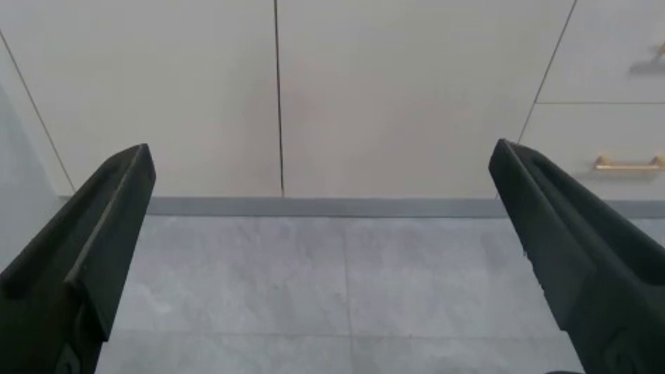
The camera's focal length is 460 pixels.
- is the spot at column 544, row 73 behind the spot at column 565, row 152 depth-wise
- no
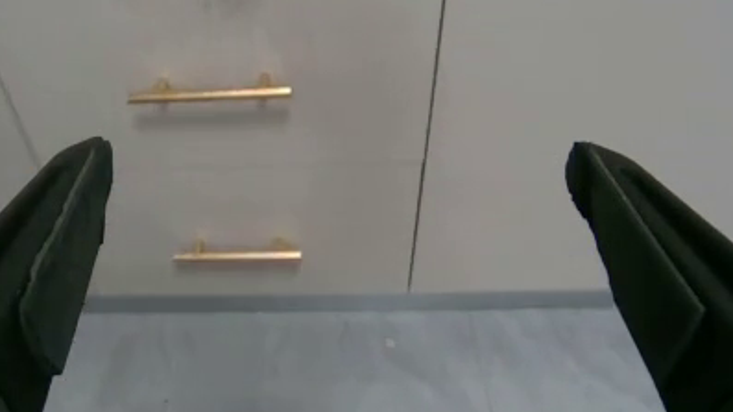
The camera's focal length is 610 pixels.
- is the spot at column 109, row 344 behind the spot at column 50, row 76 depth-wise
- yes
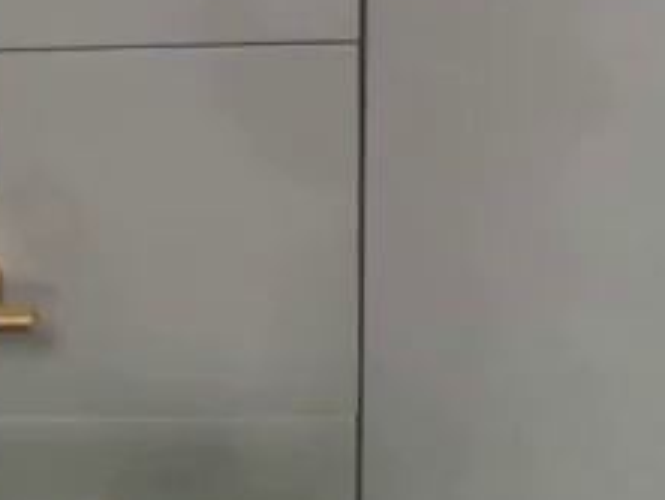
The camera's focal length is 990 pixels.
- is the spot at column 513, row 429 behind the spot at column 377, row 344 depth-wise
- yes
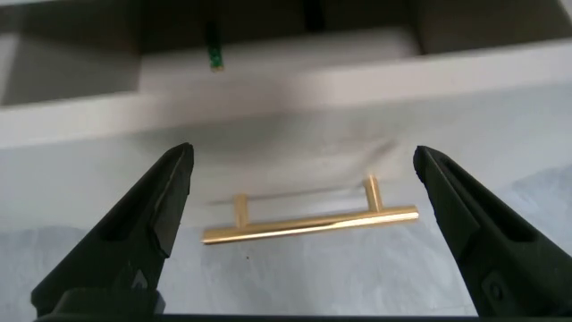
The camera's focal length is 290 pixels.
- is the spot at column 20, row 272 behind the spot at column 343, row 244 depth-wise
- yes
